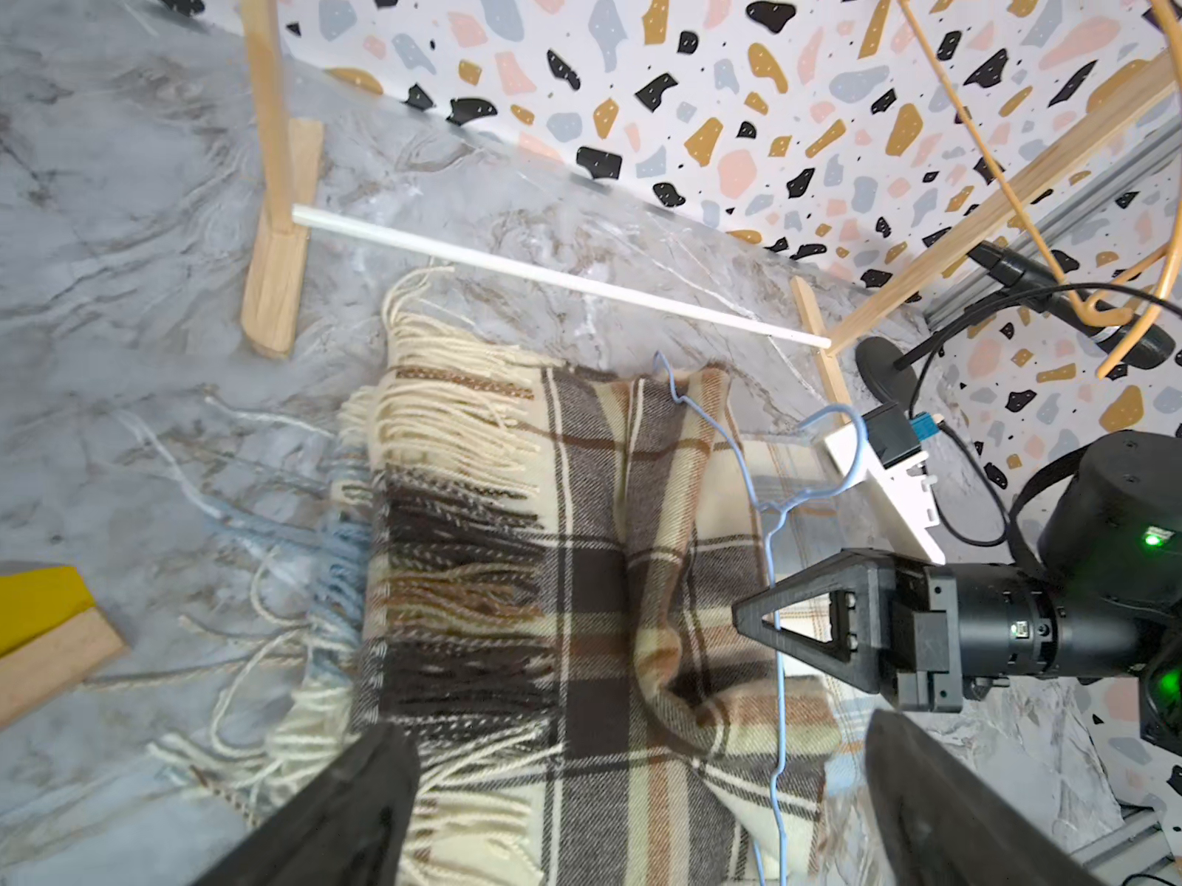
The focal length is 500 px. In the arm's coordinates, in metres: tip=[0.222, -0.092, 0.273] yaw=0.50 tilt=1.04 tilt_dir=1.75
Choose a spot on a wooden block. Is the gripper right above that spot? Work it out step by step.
Wooden block: at (56, 659)
Going straight down, the gripper lands at: (449, 745)
Error right in the image ≈ -0.178 m
Error up in the image ≈ 0.035 m
Image right, in the arm's axes = (cos(yaw), sin(yaw)) = (cos(0.50), sin(0.50)) = (0.878, 0.479)
Image up, in the arm's axes = (-sin(yaw), cos(yaw)) = (-0.479, 0.878)
Move = error right × image right + error up × image up = -0.178 × (0.878, 0.479) + 0.035 × (-0.479, 0.878) = (-0.173, -0.055) m
Goal = tip + move = (0.222, -0.092) + (-0.173, -0.055) = (0.049, -0.147) m
Length of the move = √((-0.173)² + (-0.055)²) = 0.182 m
Lined up (within 0.02 m)? 0.182 ≥ 0.02, so no
